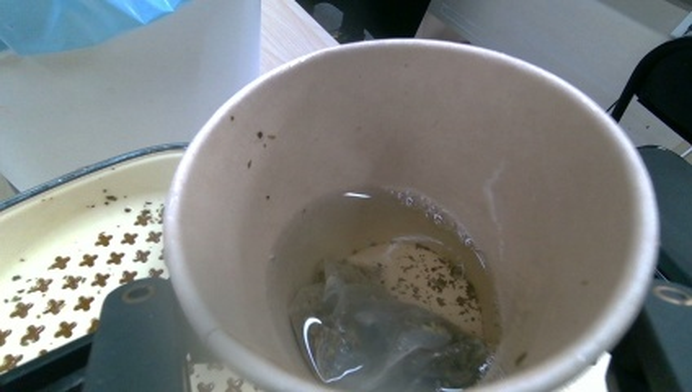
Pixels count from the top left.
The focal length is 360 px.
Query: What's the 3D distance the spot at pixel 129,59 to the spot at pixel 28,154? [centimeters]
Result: Roughly 8.6 centimeters.
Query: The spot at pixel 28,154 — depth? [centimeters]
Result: Roughly 20.1 centimeters.
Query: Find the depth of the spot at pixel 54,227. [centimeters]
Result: Roughly 16.1 centimeters.
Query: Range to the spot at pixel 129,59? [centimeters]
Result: Roughly 18.1 centimeters.
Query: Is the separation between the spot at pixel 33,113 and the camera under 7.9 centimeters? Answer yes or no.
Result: No.
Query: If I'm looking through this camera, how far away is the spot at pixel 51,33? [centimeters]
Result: Roughly 14.9 centimeters.
